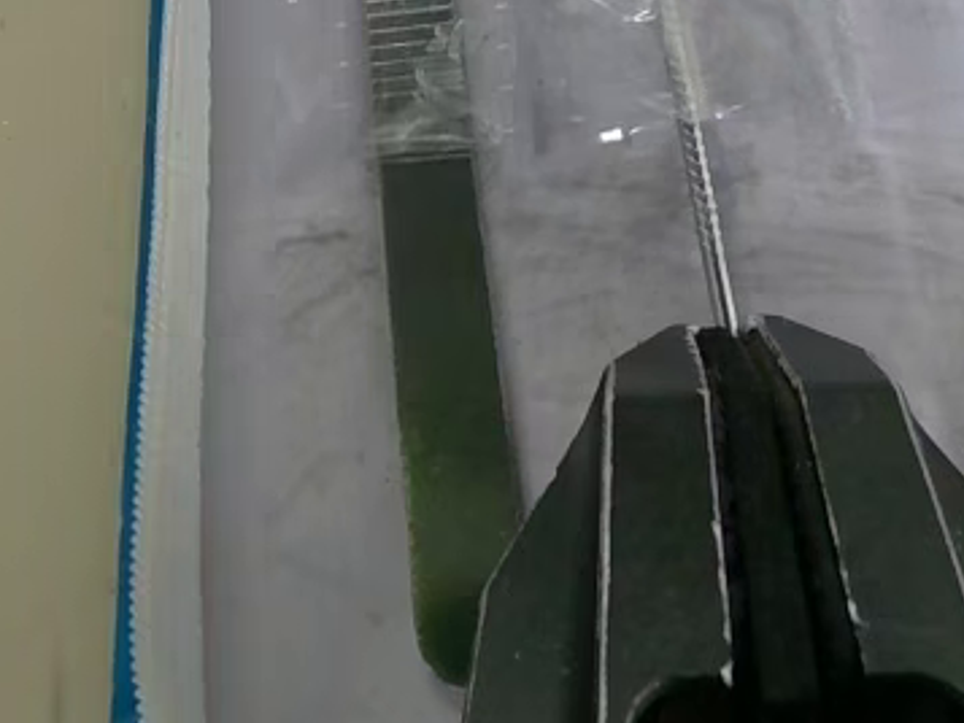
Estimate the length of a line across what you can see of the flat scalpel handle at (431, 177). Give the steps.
Physical size ~ 1.1 cm
Opposite edges: (378, 182), (472, 174)
Size in the image = sqrt((472 - 378)**2 + (182 - 174)**2) = 94 px
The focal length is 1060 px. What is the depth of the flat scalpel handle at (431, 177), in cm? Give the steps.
Distance = focal length * physical size / size in the image = 1060 * 1.1 / 94 = 12.4 cm
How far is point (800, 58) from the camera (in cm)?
12.2
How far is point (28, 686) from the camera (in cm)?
10.8
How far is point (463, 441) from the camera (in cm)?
10.8
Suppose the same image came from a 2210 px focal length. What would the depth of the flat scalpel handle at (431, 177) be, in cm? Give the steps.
Distance = focal length * physical size / size in the image = 2210 * 1.1 / 94 = 25.9 cm
